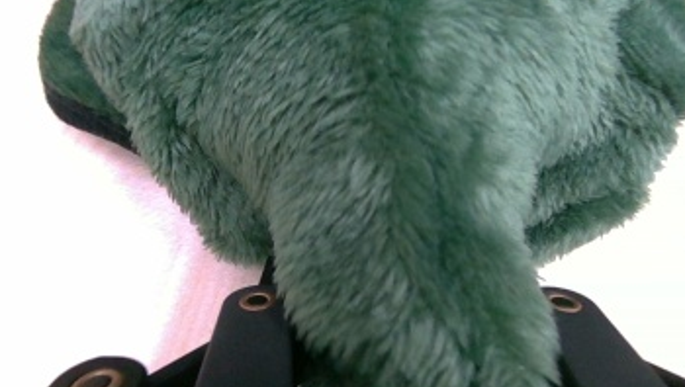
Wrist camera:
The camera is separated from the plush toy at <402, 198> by 6.7 cm.
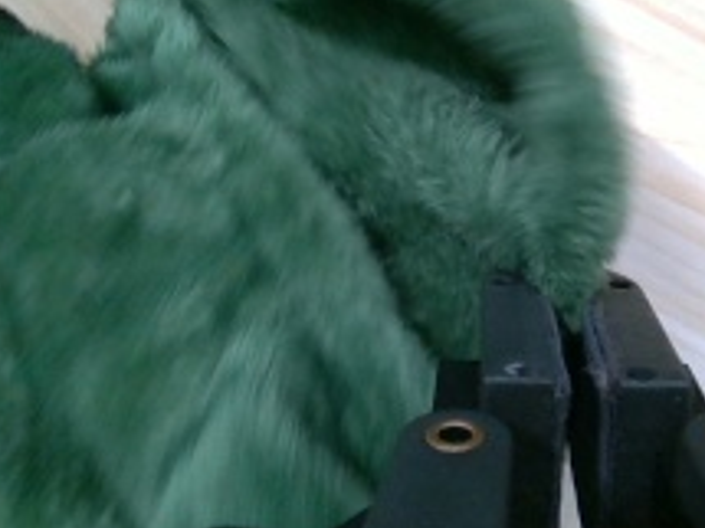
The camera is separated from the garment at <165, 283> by 16.3 cm.
